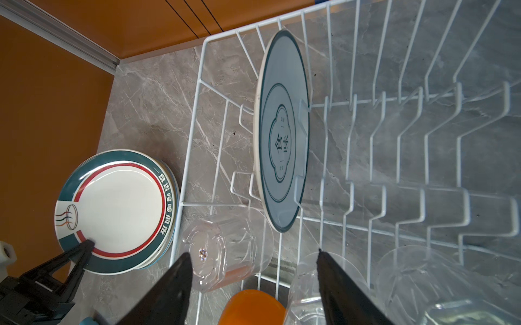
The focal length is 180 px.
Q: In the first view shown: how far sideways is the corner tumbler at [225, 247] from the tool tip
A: left 2.8 cm
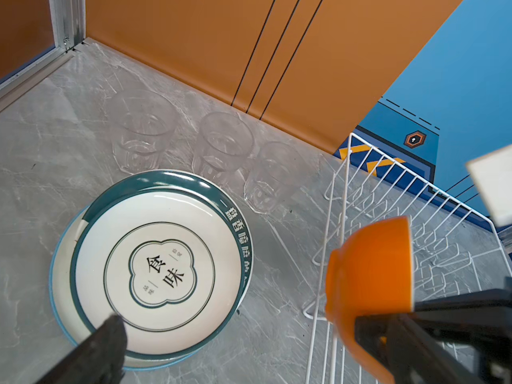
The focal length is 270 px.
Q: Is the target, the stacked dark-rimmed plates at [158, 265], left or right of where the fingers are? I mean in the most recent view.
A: left
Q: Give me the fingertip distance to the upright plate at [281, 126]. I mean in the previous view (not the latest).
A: 11.6 cm
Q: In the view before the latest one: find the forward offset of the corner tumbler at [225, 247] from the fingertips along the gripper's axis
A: 6.7 cm
